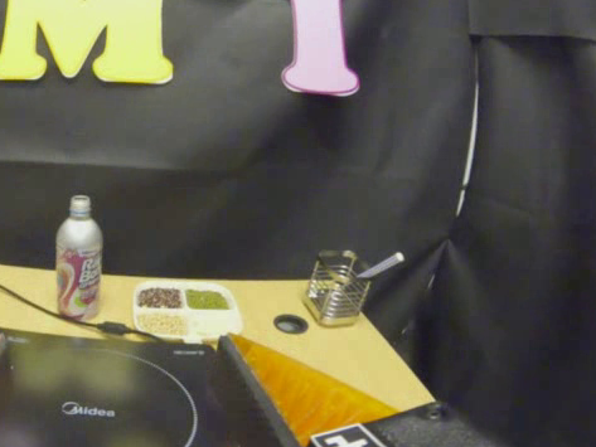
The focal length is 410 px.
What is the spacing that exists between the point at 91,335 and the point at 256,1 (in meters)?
0.750

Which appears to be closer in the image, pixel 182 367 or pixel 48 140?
pixel 182 367

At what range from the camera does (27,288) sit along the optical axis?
54.8 cm

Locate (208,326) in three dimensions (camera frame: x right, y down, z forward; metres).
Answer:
(-0.119, 0.168, 0.564)

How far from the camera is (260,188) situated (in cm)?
83.7

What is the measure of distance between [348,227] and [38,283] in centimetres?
65.6

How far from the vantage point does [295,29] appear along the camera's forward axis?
757 millimetres

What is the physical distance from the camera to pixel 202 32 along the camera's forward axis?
703 mm

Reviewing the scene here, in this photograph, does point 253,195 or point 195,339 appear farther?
point 253,195

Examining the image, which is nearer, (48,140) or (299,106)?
(48,140)

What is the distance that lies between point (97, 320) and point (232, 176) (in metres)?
0.416

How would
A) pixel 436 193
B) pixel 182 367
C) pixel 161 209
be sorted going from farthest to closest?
pixel 436 193
pixel 161 209
pixel 182 367

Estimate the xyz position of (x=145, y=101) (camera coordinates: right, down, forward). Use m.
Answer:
(-0.278, -0.265, 0.705)

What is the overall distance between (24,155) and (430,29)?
970mm

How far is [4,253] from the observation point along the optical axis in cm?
68.3

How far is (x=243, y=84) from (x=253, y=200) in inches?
10.39

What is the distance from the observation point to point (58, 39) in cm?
60.0

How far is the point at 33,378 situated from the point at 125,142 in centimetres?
54.0

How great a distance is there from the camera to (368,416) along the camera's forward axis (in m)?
0.105

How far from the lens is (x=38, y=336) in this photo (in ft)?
1.282

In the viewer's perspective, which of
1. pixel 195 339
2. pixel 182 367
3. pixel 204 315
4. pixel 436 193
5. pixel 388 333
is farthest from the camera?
pixel 388 333

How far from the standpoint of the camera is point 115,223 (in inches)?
29.77

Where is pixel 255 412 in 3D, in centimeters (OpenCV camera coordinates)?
(-0.7, 6.4, 11.2)
